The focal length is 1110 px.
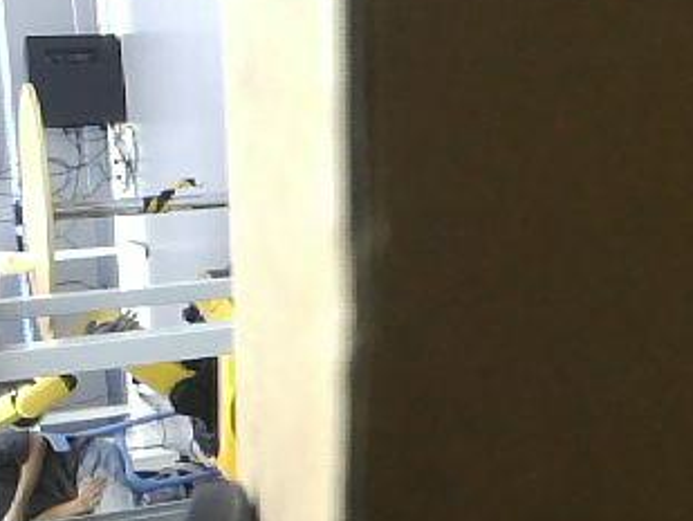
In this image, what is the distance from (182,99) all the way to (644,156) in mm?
3812

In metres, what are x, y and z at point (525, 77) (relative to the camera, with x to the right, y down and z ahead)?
(0.012, -0.013, 0.079)

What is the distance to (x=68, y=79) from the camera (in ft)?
14.163

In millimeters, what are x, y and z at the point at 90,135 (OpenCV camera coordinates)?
(-1019, -498, 4361)

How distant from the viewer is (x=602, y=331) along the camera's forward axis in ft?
0.276

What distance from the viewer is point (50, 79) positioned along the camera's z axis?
4.294 meters

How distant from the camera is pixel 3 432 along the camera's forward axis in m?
3.049

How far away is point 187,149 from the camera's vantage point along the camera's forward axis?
12.409 ft

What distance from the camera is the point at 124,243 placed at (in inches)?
161.35

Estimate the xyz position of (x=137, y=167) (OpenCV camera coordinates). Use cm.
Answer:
(-82.6, -37.0, 434.1)

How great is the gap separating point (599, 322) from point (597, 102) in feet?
0.053

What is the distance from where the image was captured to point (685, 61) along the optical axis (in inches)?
3.16

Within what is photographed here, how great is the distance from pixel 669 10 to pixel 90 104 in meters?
4.436

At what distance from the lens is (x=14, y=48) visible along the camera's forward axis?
4.362m

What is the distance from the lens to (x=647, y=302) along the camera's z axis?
0.084 m
